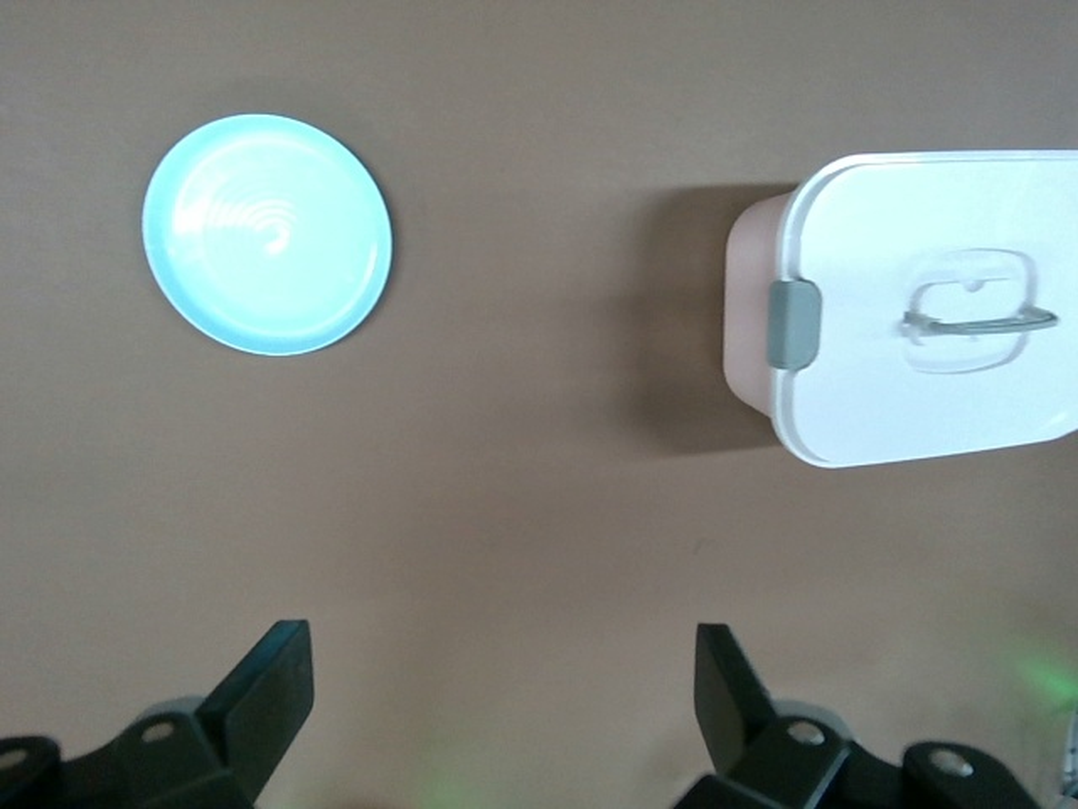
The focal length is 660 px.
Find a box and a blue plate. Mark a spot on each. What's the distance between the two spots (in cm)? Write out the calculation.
Box: pixel (901, 304), depth ≈ 49.5 cm
Blue plate: pixel (266, 233), depth ≈ 52.6 cm
Gap across the image ≈ 50.1 cm
Depth gap = 52.6 − 49.5 = 3.1 cm
Distance = √(gap across the image² + depth gap²) = √(50.1² + 3.1²) = 50.2 cm
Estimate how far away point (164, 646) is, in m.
0.595
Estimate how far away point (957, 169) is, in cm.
47.7
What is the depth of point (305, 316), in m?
0.546
